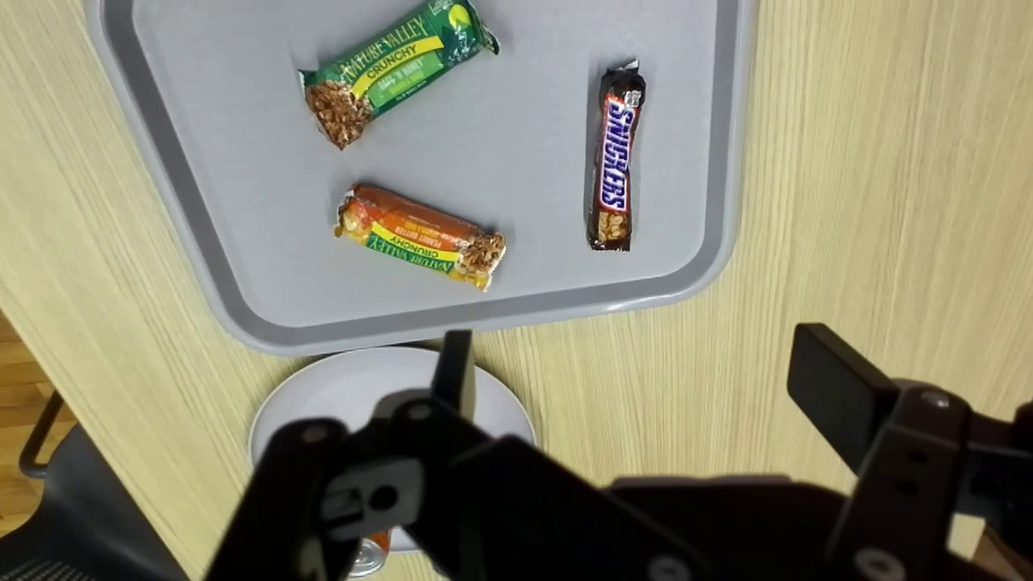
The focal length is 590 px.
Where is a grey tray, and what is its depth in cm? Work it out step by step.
Location: (533, 130)
Edge pixels: (153, 178), (738, 178)
Size in pixels = 738 − 153 = 585 px
Real size ≈ 41.5 cm
Depth = focal length × real size ÷ size in pixels = 590 × 41.5 ÷ 585 = 41.9 cm
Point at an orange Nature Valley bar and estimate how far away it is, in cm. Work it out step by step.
Location: (420, 237)
Edge pixels: (341, 205), (498, 264)
Size in pixels = √((498 − 341)² + (264 − 205)²) = 168 px
Real size ≈ 12.2 cm
Depth = focal length × real size ÷ size in pixels = 590 × 12.2 ÷ 168 = 42.8 cm
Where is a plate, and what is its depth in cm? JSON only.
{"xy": [500, 403], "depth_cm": 54.4}
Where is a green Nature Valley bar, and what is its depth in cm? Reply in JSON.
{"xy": [399, 68], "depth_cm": 37.3}
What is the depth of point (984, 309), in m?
0.54
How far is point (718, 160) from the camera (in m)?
0.44
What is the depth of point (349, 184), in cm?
43.4
